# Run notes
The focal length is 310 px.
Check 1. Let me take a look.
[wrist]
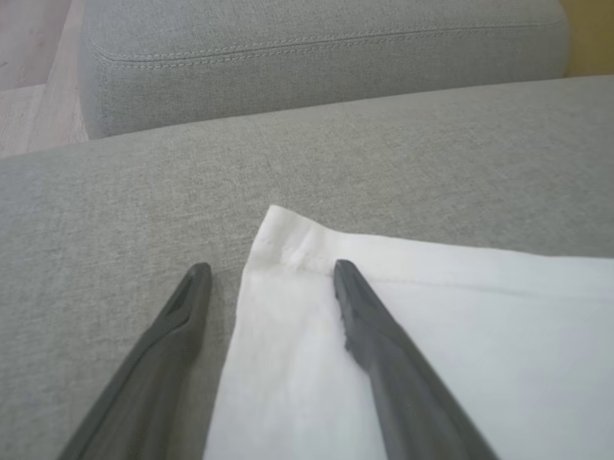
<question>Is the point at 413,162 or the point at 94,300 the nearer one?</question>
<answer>The point at 94,300</answer>
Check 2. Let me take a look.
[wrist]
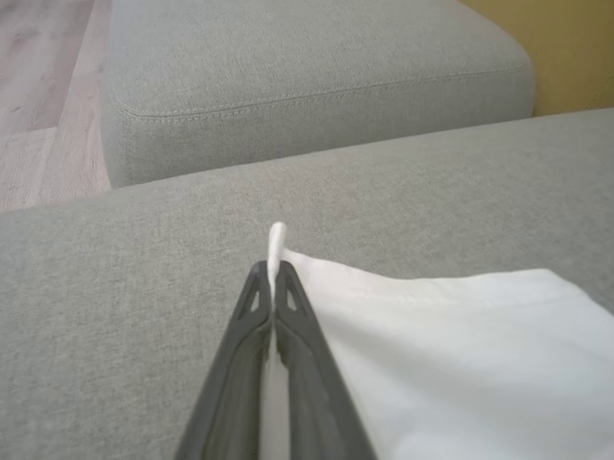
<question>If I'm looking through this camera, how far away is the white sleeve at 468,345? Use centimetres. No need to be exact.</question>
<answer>Approx. 12 cm</answer>
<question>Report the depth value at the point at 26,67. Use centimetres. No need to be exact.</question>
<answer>Approx. 103 cm</answer>
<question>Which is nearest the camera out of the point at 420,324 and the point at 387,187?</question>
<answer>The point at 420,324</answer>
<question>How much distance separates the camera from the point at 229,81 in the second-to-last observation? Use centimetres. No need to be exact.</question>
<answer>Approx. 27 cm</answer>
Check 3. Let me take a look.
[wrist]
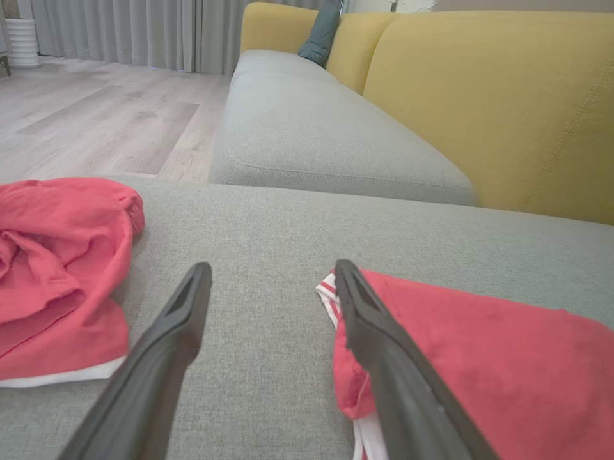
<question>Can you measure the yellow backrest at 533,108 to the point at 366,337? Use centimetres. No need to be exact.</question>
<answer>Approx. 75 cm</answer>
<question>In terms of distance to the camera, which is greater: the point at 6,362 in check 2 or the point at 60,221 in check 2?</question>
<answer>The point at 60,221 in check 2</answer>
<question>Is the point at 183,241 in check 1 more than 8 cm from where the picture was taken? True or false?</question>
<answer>True</answer>
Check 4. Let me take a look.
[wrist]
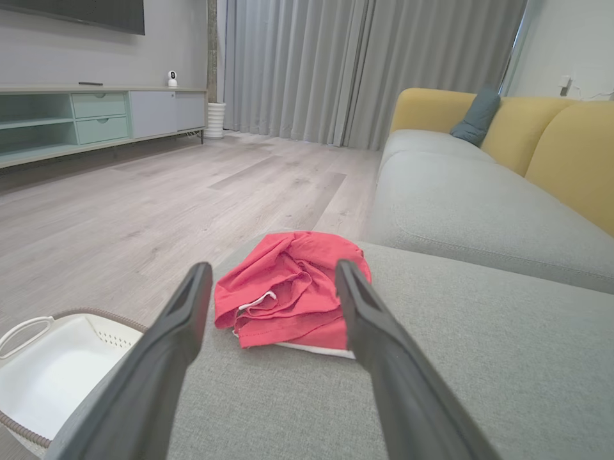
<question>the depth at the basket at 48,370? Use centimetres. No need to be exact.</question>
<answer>Approx. 52 cm</answer>
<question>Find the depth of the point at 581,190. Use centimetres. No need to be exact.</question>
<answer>Approx. 109 cm</answer>
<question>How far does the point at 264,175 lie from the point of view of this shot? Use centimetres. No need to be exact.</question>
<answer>Approx. 230 cm</answer>
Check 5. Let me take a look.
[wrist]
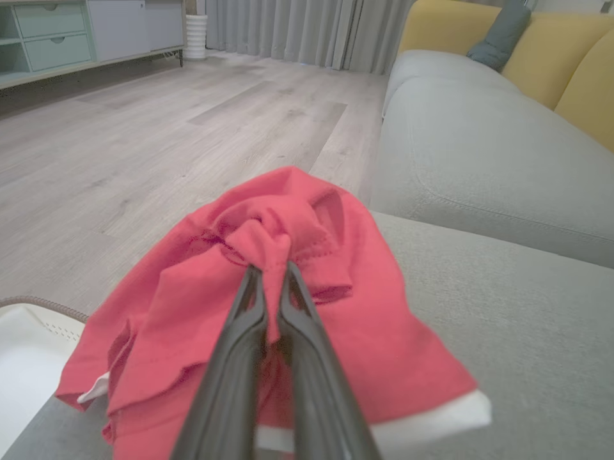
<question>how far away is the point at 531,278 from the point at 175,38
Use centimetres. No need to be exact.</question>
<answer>Approx. 299 cm</answer>
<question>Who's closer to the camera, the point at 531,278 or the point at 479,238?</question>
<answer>The point at 531,278</answer>
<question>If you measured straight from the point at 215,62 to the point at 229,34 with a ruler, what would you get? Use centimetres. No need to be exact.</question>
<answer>Approx. 82 cm</answer>
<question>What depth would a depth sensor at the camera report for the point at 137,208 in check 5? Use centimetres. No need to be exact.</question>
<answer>Approx. 95 cm</answer>
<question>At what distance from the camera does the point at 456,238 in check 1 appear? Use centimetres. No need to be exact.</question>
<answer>Approx. 11 cm</answer>
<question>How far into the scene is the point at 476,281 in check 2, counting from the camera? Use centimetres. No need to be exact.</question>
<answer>Approx. 14 cm</answer>
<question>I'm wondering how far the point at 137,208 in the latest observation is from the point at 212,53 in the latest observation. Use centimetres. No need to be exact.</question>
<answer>Approx. 309 cm</answer>
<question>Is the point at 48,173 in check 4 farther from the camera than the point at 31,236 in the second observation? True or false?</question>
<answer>True</answer>
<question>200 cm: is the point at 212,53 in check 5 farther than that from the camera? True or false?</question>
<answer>True</answer>
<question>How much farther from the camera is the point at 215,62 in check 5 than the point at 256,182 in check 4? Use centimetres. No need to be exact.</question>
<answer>87 cm</answer>
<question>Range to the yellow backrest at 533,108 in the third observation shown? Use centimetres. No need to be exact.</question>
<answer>Approx. 64 cm</answer>
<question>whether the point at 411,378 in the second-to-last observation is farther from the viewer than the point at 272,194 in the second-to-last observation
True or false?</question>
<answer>False</answer>
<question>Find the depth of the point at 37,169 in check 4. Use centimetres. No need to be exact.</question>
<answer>Approx. 181 cm</answer>
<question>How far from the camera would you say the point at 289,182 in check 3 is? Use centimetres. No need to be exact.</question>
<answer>Approx. 59 cm</answer>
